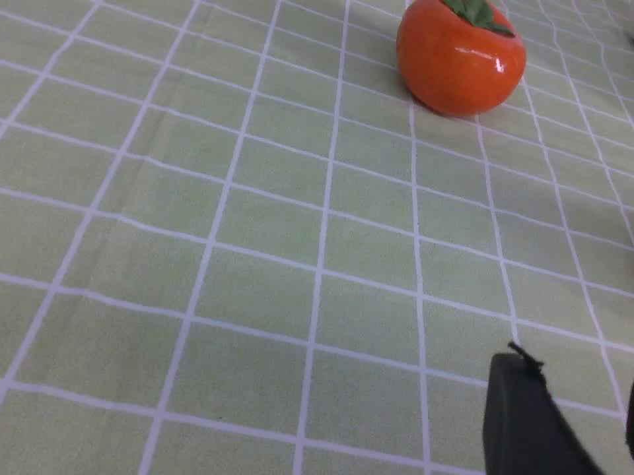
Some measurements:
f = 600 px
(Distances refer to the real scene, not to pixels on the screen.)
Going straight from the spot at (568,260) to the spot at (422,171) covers 4 inches.
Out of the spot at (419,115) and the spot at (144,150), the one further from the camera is the spot at (419,115).
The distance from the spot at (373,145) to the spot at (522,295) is 5 inches.
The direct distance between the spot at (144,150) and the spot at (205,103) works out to 2 inches.
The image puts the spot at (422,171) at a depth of 13 inches.
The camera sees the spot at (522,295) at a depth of 11 inches.
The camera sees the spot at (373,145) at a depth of 13 inches.
